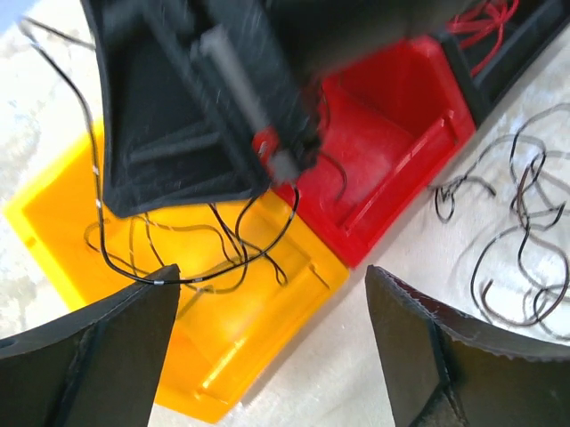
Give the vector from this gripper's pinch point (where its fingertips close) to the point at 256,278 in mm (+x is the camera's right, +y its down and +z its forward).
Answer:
(-16, 20, 98)

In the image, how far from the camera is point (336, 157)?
0.862 ft

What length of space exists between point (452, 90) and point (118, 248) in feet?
0.857

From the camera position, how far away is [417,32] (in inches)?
3.78

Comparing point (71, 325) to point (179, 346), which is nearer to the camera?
point (71, 325)

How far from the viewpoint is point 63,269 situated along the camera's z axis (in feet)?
0.633

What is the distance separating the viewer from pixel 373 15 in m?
0.087

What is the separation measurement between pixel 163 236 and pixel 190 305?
6.0cm

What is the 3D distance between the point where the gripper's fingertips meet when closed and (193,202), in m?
0.045

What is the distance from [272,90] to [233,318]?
0.613ft

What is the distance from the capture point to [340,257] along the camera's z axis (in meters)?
0.201

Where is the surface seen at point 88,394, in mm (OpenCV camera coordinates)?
(-46, 40, 78)

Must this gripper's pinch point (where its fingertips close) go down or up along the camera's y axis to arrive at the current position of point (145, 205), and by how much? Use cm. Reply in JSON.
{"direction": "up", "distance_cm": 2.9}

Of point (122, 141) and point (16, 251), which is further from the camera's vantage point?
point (16, 251)

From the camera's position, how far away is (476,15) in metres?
0.238

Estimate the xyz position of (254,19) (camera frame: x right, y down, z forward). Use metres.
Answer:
(-0.008, -0.045, 0.079)

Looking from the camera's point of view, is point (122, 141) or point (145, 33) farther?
point (122, 141)

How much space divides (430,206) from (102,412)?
21.9 centimetres

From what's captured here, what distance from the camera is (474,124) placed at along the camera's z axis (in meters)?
0.218

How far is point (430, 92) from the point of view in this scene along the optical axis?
0.682ft

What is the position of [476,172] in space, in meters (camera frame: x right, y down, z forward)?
(0.130, -0.031, 0.242)

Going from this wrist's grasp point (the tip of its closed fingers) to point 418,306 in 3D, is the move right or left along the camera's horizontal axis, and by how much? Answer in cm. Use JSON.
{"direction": "right", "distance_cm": 4.4}

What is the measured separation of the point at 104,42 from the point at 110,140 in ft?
0.122

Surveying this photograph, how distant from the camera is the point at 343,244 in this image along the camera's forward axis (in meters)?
0.198

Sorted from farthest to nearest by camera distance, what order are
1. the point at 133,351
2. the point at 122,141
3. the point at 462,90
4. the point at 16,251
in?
the point at 16,251
the point at 462,90
the point at 122,141
the point at 133,351

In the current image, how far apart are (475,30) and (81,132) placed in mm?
341

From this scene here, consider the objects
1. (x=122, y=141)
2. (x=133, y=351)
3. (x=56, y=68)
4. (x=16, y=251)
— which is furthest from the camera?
(x=56, y=68)
